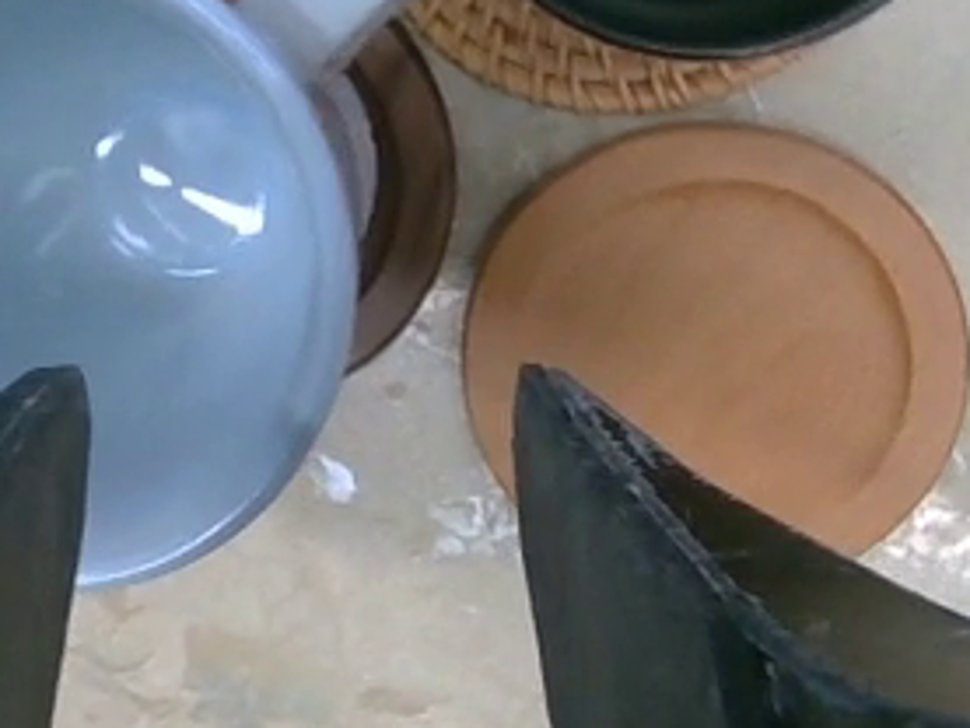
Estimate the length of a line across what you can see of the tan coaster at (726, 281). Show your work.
Physical span: about 8.8 cm
Edges: (478, 278), (966, 371)
Span in pixels = sqrt((966 - 478)^2 + (371 - 278)^2) = 497 px
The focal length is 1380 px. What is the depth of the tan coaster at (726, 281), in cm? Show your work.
Depth = focal length * physical span / span in pixels = 1380 * 8.8 / 497 = 24.4 cm
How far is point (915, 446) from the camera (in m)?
0.247
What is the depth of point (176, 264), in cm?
22.6
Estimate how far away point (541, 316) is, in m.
0.257
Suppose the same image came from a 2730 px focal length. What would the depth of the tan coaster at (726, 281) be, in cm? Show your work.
Depth = focal length * physical span / span in pixels = 2730 * 8.8 / 497 = 48.3 cm
